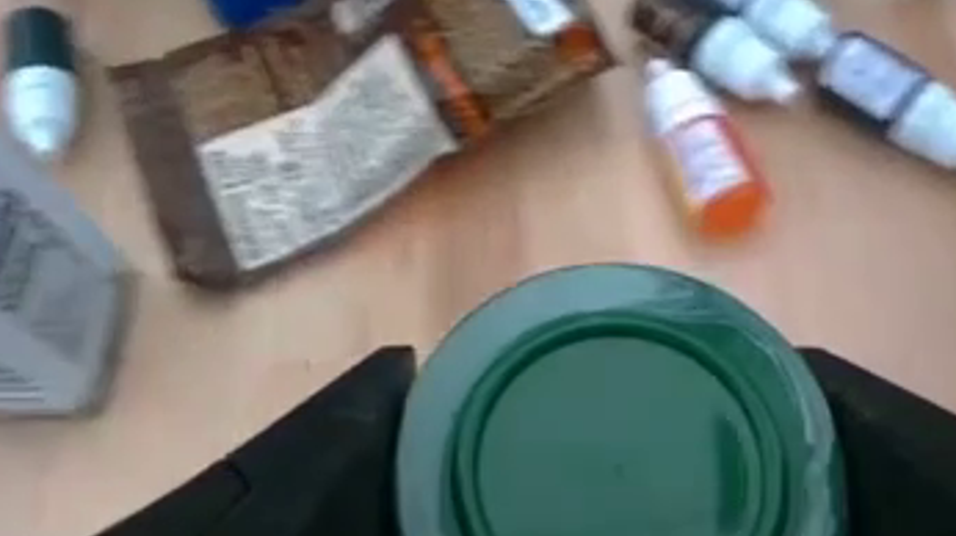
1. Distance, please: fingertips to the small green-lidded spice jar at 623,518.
3.2 cm.
